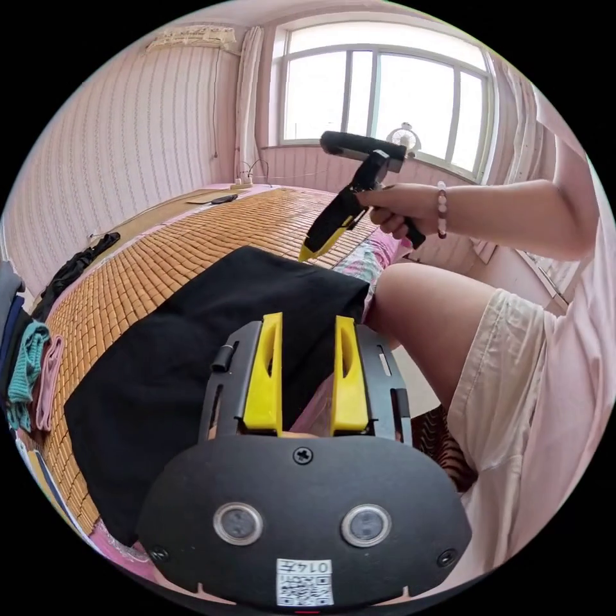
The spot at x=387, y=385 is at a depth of 7.4 cm.
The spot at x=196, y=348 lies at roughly 21.0 cm from the camera.
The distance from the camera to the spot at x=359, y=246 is 48.0 cm.
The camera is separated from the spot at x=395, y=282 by 33.0 cm.
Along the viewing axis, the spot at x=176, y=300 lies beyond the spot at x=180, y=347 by 5.6 cm.
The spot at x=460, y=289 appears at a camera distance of 21.1 cm.
